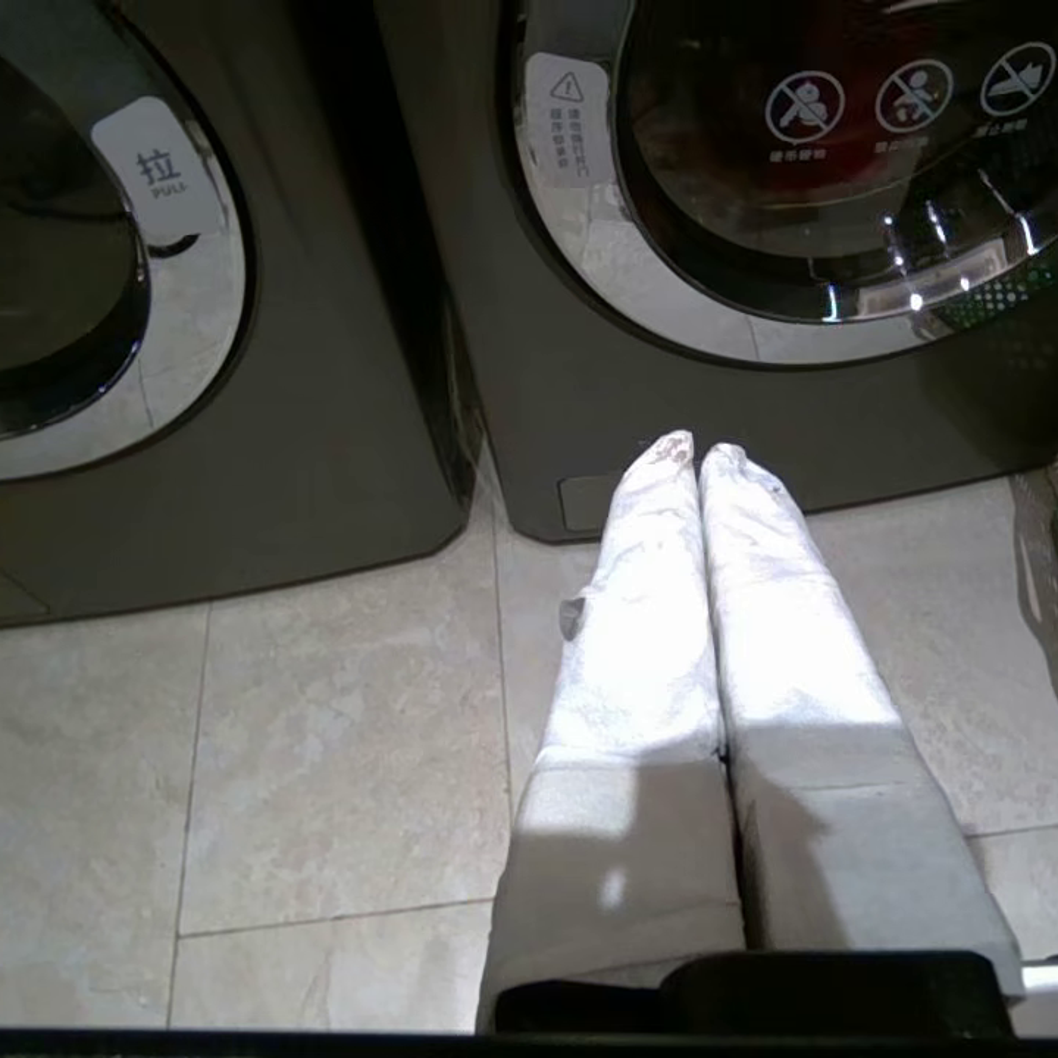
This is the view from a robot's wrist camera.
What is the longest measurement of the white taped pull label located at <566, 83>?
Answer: About 87 millimetres.
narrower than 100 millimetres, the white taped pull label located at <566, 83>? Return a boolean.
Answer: True
